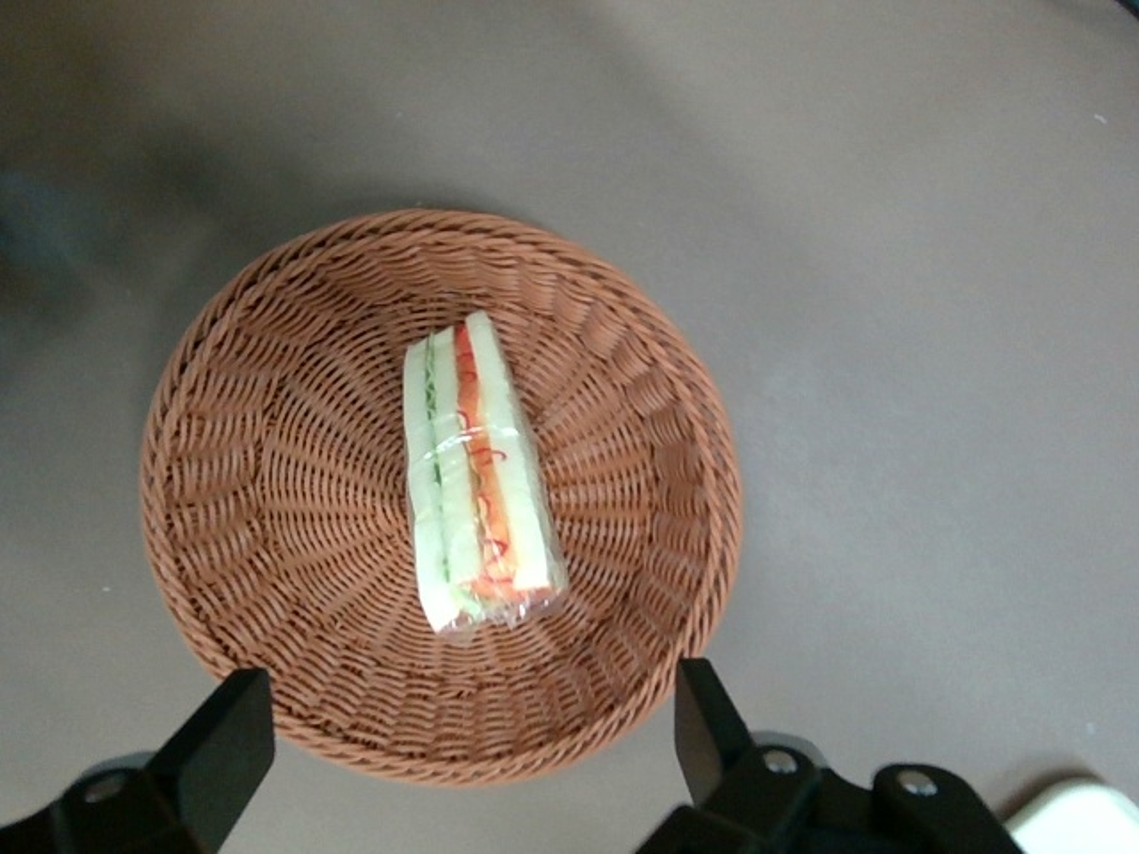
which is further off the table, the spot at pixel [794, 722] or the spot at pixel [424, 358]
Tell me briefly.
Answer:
It's the spot at pixel [424, 358].
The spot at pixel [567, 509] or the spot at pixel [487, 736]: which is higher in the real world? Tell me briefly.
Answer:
The spot at pixel [487, 736] is higher.
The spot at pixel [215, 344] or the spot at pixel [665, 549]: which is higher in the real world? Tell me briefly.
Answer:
It's the spot at pixel [215, 344].
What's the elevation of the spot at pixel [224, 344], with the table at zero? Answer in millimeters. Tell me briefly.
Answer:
Its height is 51 mm.
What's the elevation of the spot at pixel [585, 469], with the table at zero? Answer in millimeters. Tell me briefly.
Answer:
Its height is 19 mm.
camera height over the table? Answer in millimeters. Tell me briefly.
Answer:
The camera is at 376 mm.
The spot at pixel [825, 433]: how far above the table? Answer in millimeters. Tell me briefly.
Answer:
It's 0 mm up.
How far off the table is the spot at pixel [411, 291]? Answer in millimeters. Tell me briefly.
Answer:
Its height is 17 mm.
